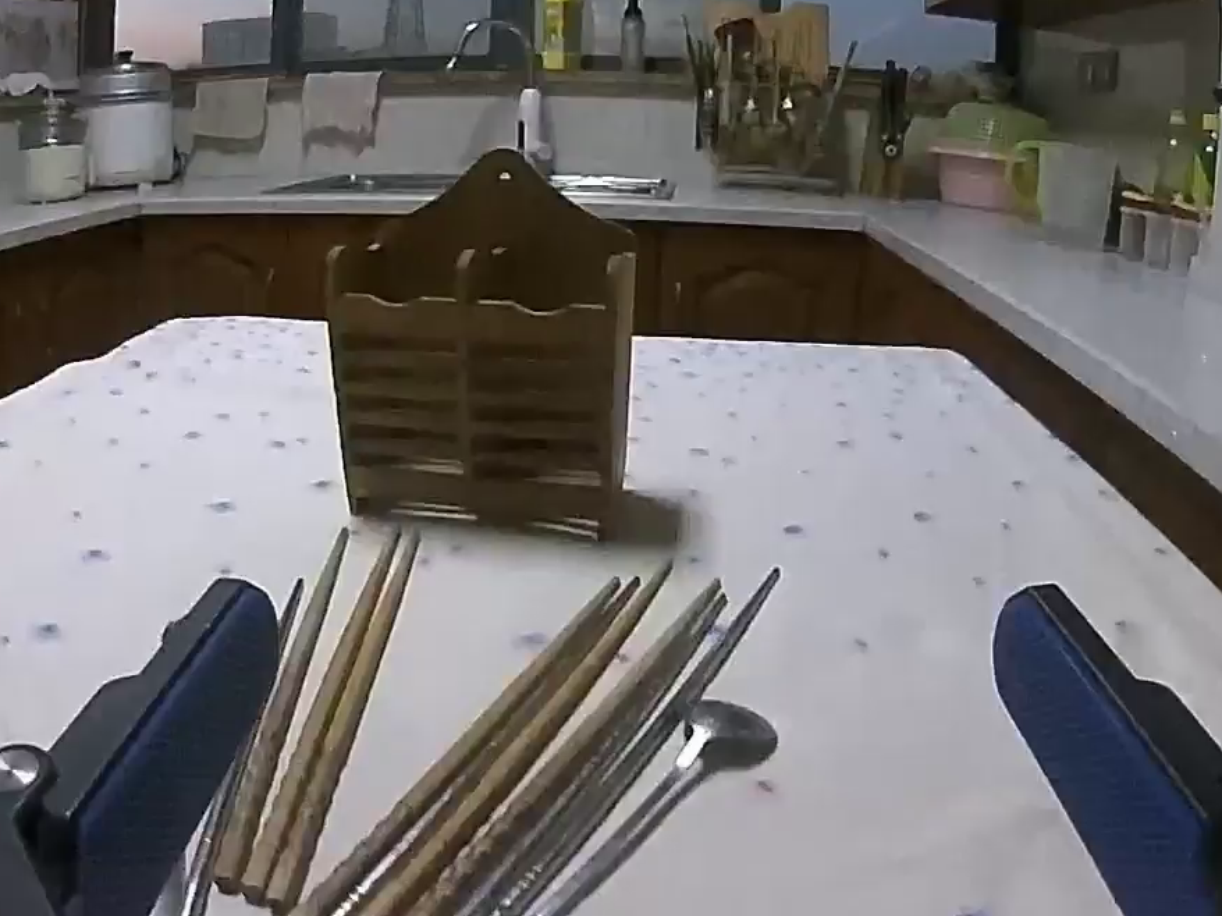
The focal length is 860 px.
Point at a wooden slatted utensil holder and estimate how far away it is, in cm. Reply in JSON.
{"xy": [486, 316], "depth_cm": 39.3}
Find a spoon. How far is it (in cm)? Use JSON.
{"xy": [725, 737], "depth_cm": 27.0}
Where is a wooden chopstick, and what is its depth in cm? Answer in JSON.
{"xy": [432, 849], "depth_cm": 20.8}
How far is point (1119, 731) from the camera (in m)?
0.07
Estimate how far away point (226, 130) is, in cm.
200.1
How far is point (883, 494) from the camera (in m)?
0.46
